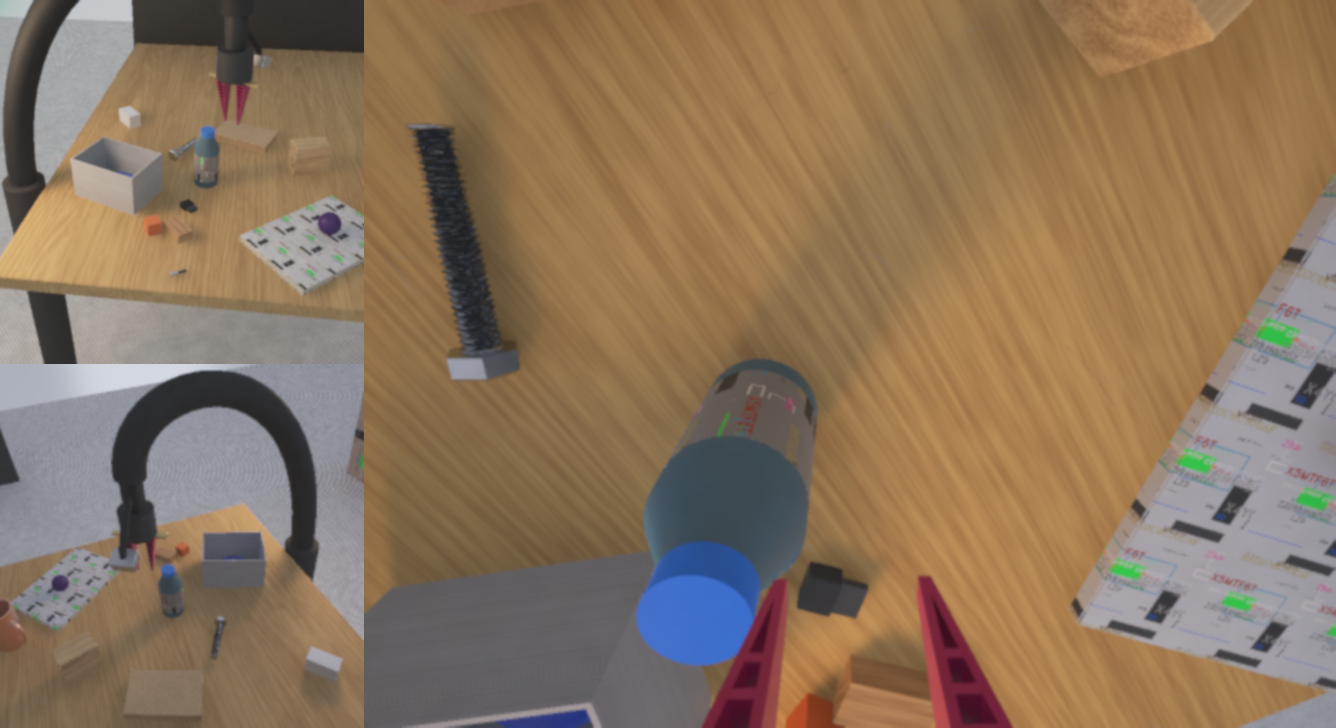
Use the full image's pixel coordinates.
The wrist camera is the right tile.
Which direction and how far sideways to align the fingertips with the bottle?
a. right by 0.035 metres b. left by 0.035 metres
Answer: b
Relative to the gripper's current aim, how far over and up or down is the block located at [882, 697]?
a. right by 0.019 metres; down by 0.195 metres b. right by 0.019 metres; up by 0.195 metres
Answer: a
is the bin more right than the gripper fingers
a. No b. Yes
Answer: a
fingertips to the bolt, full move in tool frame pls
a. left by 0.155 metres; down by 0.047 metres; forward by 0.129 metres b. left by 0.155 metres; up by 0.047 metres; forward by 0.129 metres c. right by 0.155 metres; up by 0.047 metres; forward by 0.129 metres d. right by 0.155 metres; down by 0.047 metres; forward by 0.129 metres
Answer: b
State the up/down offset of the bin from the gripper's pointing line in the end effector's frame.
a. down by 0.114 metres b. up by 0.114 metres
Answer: a
